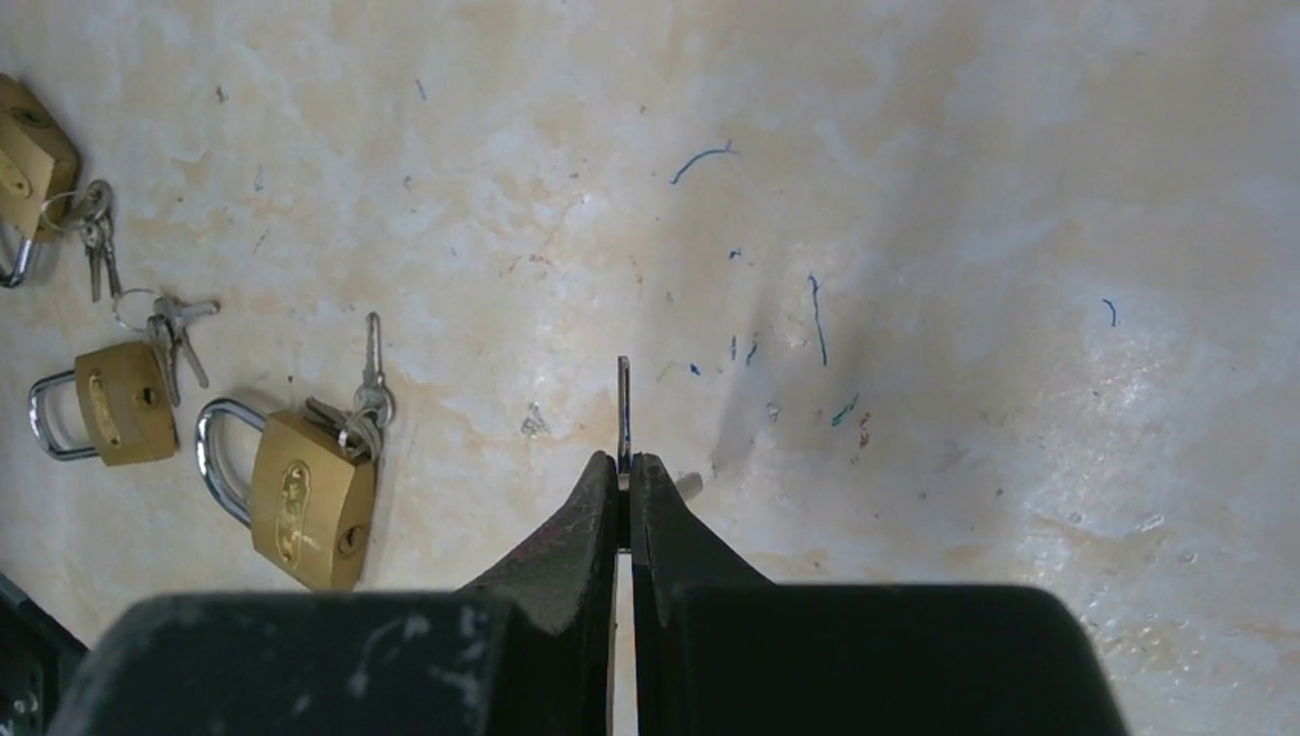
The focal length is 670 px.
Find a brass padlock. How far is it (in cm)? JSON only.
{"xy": [115, 374], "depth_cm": 30.2}
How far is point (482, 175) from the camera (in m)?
0.216
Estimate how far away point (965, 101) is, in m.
0.155
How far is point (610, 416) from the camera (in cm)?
21.0
